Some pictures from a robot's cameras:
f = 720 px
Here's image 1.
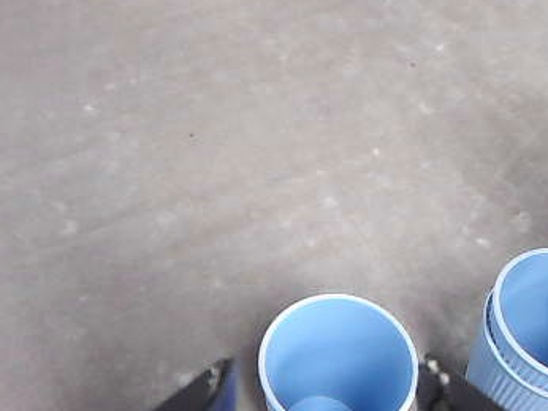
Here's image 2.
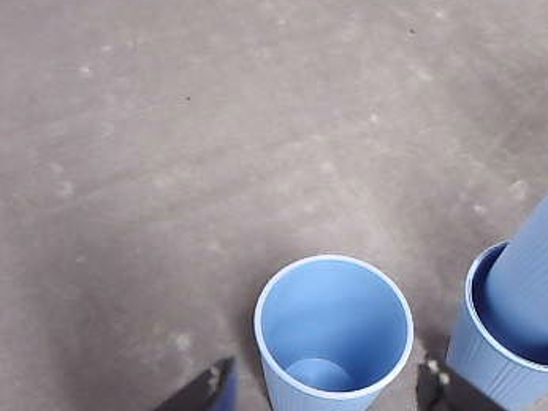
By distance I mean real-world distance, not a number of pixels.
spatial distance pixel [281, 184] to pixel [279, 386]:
224 mm
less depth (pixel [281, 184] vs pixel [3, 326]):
pixel [3, 326]
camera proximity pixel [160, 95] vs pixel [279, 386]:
pixel [279, 386]
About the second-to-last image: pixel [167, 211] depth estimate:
563 mm
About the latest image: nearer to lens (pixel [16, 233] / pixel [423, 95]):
pixel [16, 233]
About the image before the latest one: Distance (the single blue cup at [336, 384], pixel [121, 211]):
219 mm
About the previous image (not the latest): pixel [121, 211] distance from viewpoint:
561 mm
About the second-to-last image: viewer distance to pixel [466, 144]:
624 mm
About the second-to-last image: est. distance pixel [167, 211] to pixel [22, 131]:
143 mm
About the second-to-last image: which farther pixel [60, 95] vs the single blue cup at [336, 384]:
pixel [60, 95]
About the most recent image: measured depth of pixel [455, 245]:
537 mm
